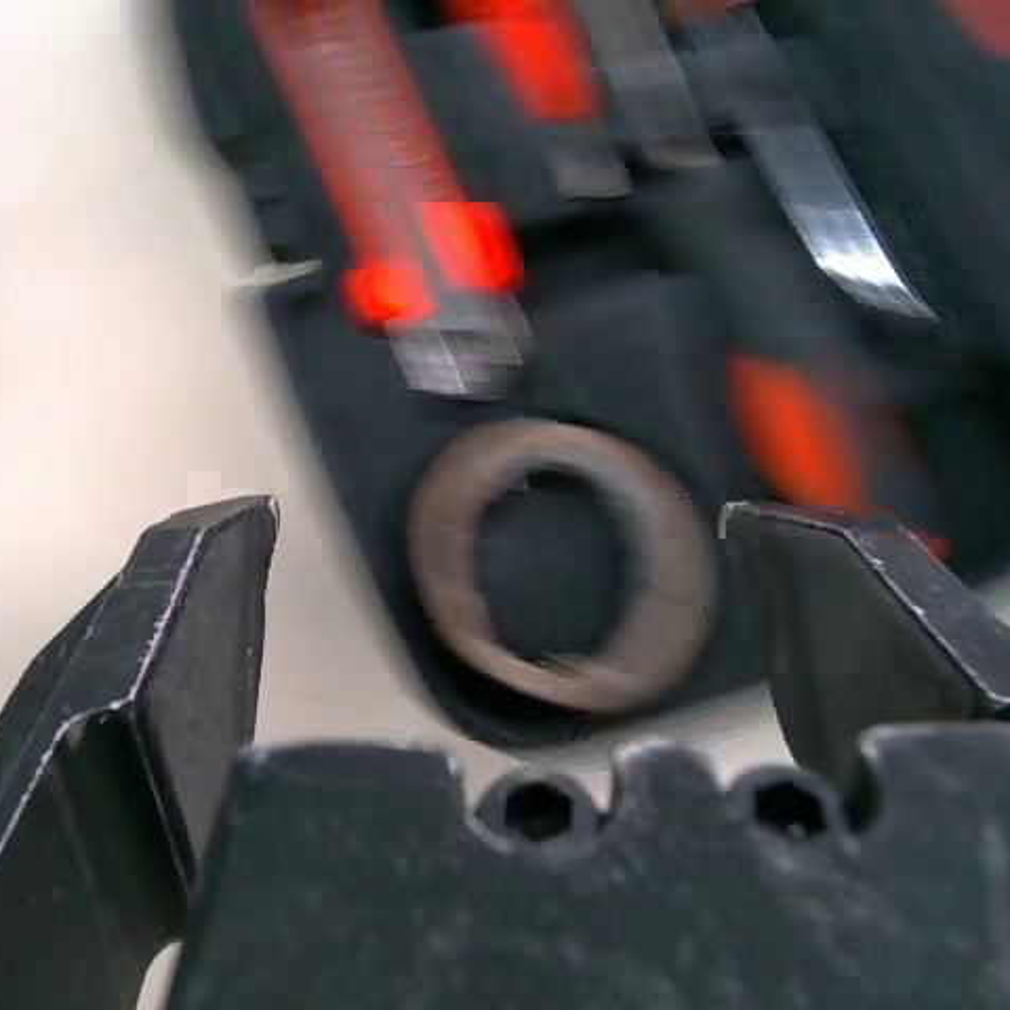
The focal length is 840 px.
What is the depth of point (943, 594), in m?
0.070
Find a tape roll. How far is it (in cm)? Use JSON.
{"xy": [659, 636], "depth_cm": 15.3}
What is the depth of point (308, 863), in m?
0.048
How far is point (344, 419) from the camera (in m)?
0.161
